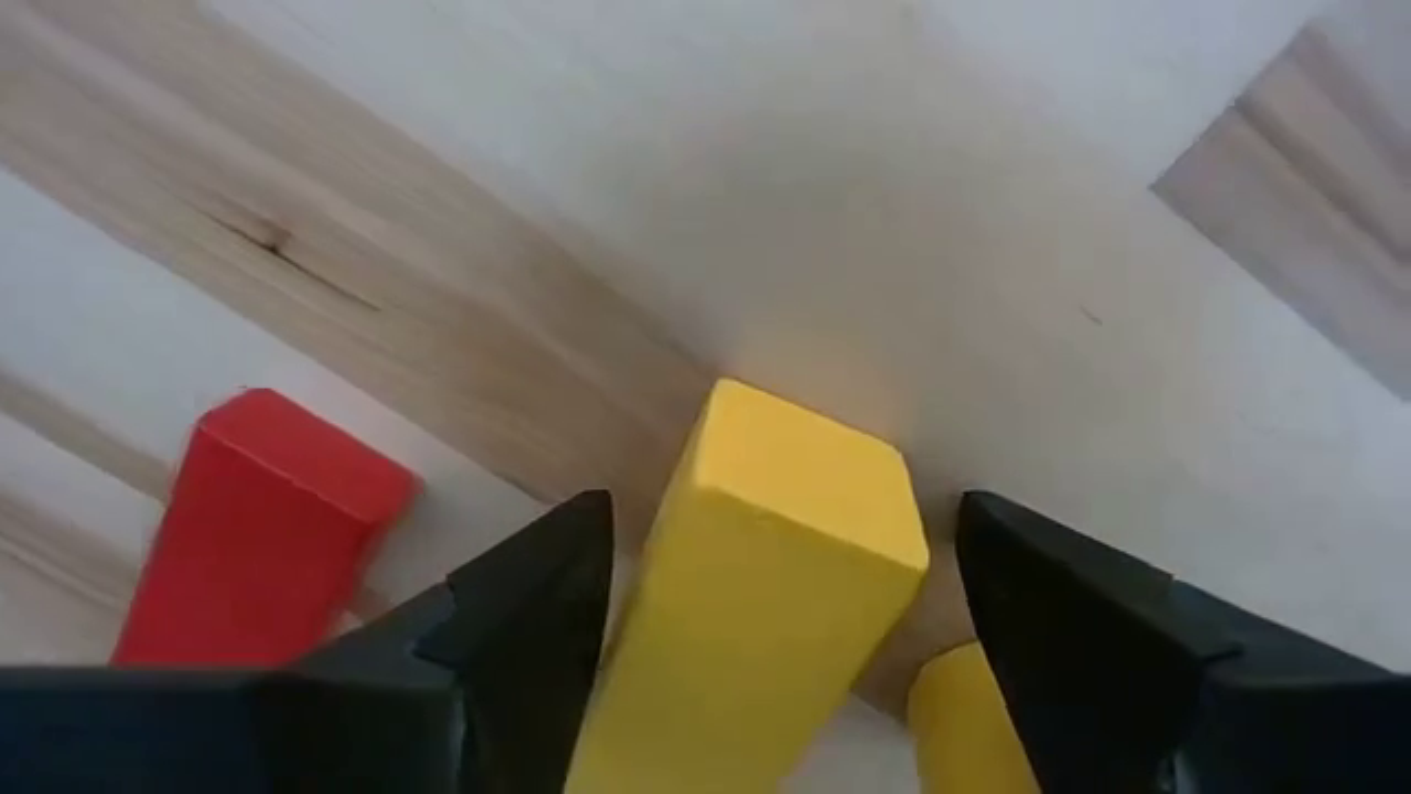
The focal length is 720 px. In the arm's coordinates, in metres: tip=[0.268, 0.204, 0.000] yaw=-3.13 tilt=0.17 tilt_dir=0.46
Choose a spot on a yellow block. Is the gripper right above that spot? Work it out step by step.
Yellow block: at (772, 574)
Going straight down, the gripper lands at: (785, 524)
Gap right in the picture: about 0.000 m
Gap up in the picture: about 0.011 m, ignoring height (the point only appears below the landing spot because of the viewpoint)
Picture right, in the arm's axes = (cos(yaw), sin(yaw)) = (cos(-3.13), sin(-3.13)) = (-1.000, -0.012)
Picture up, in the arm's axes = (-sin(yaw), cos(yaw)) = (0.012, -1.000)
Move = gap right * picture right + gap up * picture up = 0.000 * (-1.000, -0.012) + 0.011 * (0.012, -1.000) = (0.000, -0.011) m
Target = tip + move = (0.268, 0.204) + (0.000, -0.011) = (0.268, 0.193) m
Distance to move = sqrt(0.000^2 + (-0.011)^2) = 0.011 m
Lined up (within 0.02 m)? 0.011 < 0.02, so yes
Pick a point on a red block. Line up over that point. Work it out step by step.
Red block: at (254, 541)
Going straight down, the gripper lands at: (785, 524)
Gap right in the picture: about -0.081 m
Gap up in the picture: about -0.004 m
Picture right, in the arm's axes = (cos(yaw), sin(yaw)) = (cos(-3.13), sin(-3.13)) = (-1.000, -0.012)
Picture up, in the arm's axes = (-sin(yaw), cos(yaw)) = (0.012, -1.000)
Move = gap right * picture right + gap up * picture up = -0.081 * (-1.000, -0.012) + (-0.004) * (0.012, -1.000) = (0.081, 0.005) m
Target = tip + move = (0.268, 0.204) + (0.081, 0.005) = (0.349, 0.209) m
Distance to move = sqrt(0.081^2 + 0.005^2) = 0.081 m
Lined up before moving (within 0.02 m)? 0.081 >= 0.02, so no
